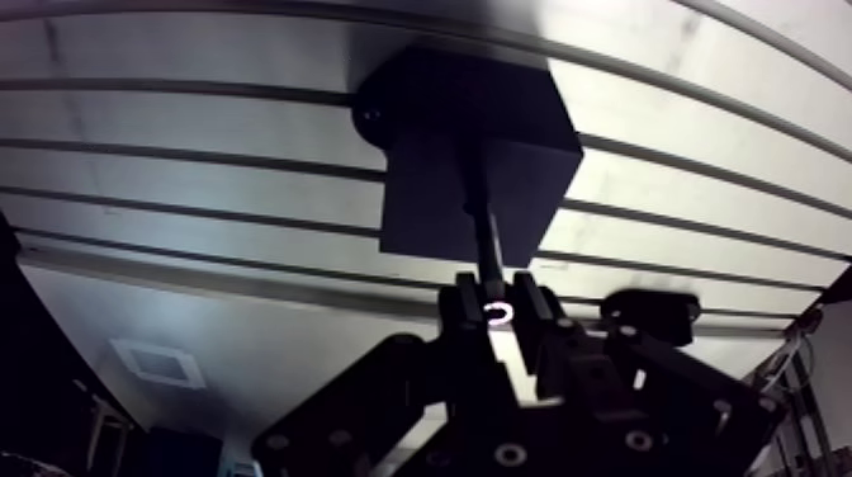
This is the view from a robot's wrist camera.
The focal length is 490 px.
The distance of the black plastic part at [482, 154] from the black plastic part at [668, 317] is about 11.0 inches.
